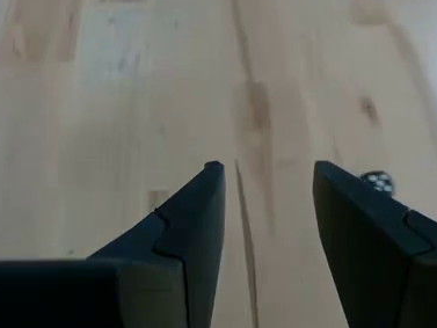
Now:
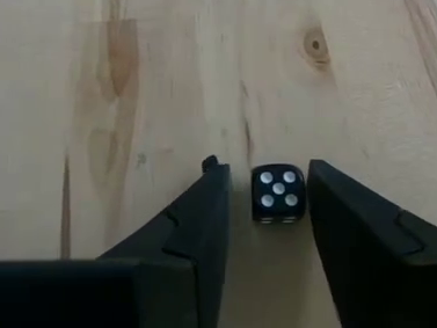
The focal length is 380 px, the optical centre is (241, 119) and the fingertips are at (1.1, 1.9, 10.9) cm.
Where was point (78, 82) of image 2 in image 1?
[235, 118]
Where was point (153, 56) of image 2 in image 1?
[277, 104]
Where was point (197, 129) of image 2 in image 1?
[307, 150]
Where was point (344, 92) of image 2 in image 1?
[387, 135]
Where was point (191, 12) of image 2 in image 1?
[297, 80]
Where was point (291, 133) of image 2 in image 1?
[360, 156]
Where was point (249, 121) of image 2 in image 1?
[338, 149]
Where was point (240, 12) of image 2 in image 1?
[324, 83]
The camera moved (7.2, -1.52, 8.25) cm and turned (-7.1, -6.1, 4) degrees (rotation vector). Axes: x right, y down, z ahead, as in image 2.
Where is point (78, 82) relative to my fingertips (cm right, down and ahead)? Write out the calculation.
Match in image 1: (235, 118)
Lens distortion: small
Without the rotation = (235, 118) rotated by (7.1, 6.1, -4) degrees = (274, 70)
Disparity in x = 274 - 78 = 196 px
Pixels from centre = 274 - 241 = 33 px
Depth = (focal length * move right - pixels from centre * move ahead) / disparity = (380 * 7.2 - 33 * 8.25) / 196 = (2736 - 272.25) / 196 = 2463.75 / 196 = 12.6 cm
Right of the camera = (x - centre x) * depth / focal length = (78 - 241) * 12.6 / 380 = -5.4 cm
Down from the camera = (y - centre y) * depth / focal length = (82 - 119) * 12.6 / 380 = -1.2 cm
Offset = (right, down, depth) - fingertips = (-5.4, -1.2, 12.6) - (1.1, 1.9, 10.9) = (-6.5, -3.1, 1.7) cm
Between the fingers? no
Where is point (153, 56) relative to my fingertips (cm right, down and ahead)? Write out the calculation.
Match in image 1: (277, 104)
Lens distortion: small
Without the rotation = (277, 104) rotated by (7.1, 6.1, -4) degrees = (316, 52)
Disparity in x = 316 - 153 = 163 px
Pixels from centre = 316 - 241 = 75 px
Depth = (focal length * move right - pixels from centre * move ahead) / disparity = (380 * 7.2 - 75 * 8.25) / 163 = (2736 - 618.75) / 163 = 2117.25 / 163 = 13.0 cm
Right of the camera = (x - centre x) * depth / focal length = (153 - 241) * 13.0 / 380 = -3.0 cm
Down from the camera = (y - centre y) * depth / focal length = (56 - 119) * 13.0 / 380 = -2.2 cm
Offset = (right, down, depth) - fingertips = (-3.0, -2.2, 13.0) - (1.1, 1.9, 10.9) = (-4.1, -4.1, 2.1) cm
Between the fingers? no
